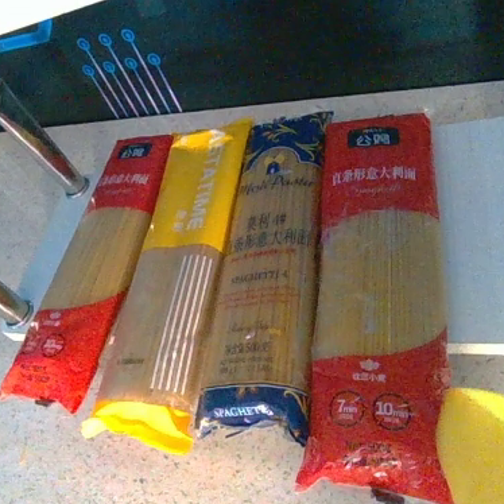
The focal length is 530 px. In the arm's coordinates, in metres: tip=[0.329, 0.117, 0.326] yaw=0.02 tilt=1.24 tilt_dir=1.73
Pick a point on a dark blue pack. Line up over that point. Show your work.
Dark blue pack: at (264, 283)
Going straight down, the gripper lands: below the picture
Offset right in the picture ~ -0.044 m
Offset up in the picture ~ 0.189 m
Picture right, in the arm's axes = (cos(yaw), sin(yaw)) = (cos(0.02), sin(0.02)) = (1.000, 0.020)
Picture up, in the arm's axes = (-sin(yaw), cos(yaw)) = (-0.020, 1.000)
Move = offset right * picture right + offset up * picture up = -0.044 * (1.000, 0.020) + 0.189 * (-0.020, 1.000) = (-0.048, 0.188) m
New position = tip + move = (0.329, 0.117) + (-0.048, 0.188) = (0.281, 0.305) m
Length of the move = sqrt((-0.048)**2 + 0.188**2) = 0.194 m
Lined up to begin with (within 0.02 m)? 0.194 >= 0.02, so no
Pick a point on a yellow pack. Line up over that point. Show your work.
Yellow pack: at (170, 298)
Going straight down, the gripper lands: below the picture
Offset right in the picture ~ -0.118 m
Offset up in the picture ~ 0.194 m
Picture right, in the arm's axes = (cos(yaw), sin(yaw)) = (cos(0.02), sin(0.02)) = (1.000, 0.020)
Picture up, in the arm's axes = (-sin(yaw), cos(yaw)) = (-0.020, 1.000)
Move = offset right * picture right + offset up * picture up = -0.118 * (1.000, 0.020) + 0.194 * (-0.020, 1.000) = (-0.122, 0.192) m
New position = tip + move = (0.329, 0.117) + (-0.122, 0.192) = (0.207, 0.309) m
Length of the move = sqrt((-0.122)**2 + 0.192**2) = 0.227 m
Lined up to begin with (within 0.02 m)? 0.227 >= 0.02, so no
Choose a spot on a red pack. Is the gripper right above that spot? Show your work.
Red pack: at (379, 298)
Going straight down, the gripper lands: below the picture
Offset right in the picture ~ 0.029 m
Offset up in the picture ~ 0.156 m
Picture right, in the arm's axes = (cos(yaw), sin(yaw)) = (cos(0.02), sin(0.02)) = (1.000, 0.020)
Picture up, in the arm's axes = (-sin(yaw), cos(yaw)) = (-0.020, 1.000)
Move = offset right * picture right + offset up * picture up = 0.029 * (1.000, 0.020) + 0.156 * (-0.020, 1.000) = (0.026, 0.157) m
New position = tip + move = (0.329, 0.117) + (0.026, 0.157) = (0.355, 0.274) m
Length of the move = sqrt(0.026**2 + 0.157**2) = 0.159 m
Lined up (within 0.02 m)? 0.159 >= 0.02, so no
